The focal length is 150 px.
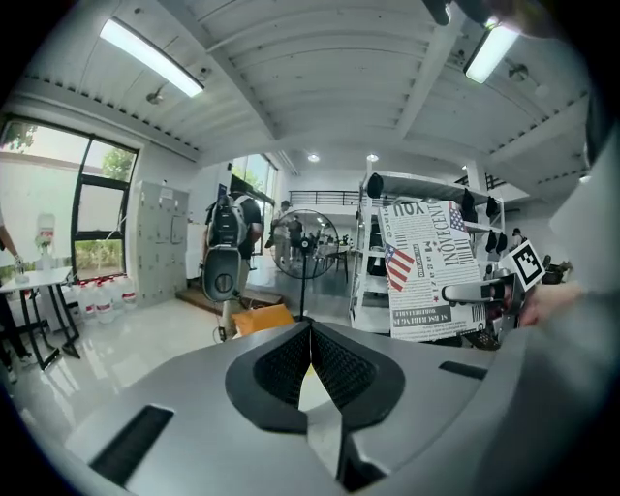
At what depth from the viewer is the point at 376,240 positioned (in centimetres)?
215.6

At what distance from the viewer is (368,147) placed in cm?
190.1

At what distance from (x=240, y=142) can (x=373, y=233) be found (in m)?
2.84

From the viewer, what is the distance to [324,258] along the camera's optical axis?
164.3cm

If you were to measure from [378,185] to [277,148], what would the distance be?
1859mm

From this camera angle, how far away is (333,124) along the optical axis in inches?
72.43

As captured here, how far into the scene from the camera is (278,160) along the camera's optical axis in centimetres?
636.7

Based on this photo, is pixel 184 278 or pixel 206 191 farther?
pixel 206 191

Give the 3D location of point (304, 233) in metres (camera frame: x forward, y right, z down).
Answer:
(1.674, -0.059, -0.179)

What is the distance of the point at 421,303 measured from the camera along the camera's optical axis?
20.0 cm

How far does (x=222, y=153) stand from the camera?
91.40 inches

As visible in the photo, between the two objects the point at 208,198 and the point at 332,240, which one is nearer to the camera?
the point at 332,240

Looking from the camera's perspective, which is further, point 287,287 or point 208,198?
point 208,198

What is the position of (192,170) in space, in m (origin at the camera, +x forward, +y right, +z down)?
(2.426, -2.523, -1.692)

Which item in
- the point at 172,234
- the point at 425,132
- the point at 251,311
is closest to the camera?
the point at 251,311

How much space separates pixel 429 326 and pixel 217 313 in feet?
7.53

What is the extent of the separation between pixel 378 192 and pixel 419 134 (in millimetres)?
1595

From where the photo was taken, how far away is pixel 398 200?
58.20 inches

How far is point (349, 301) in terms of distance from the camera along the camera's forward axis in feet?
6.87

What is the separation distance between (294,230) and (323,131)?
1.66 m

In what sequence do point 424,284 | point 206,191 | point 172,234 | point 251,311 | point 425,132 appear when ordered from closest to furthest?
point 424,284
point 251,311
point 425,132
point 172,234
point 206,191

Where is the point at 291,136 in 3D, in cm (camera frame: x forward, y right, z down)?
(200.7, -30.0, -183.1)

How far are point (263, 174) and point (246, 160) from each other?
126.6cm
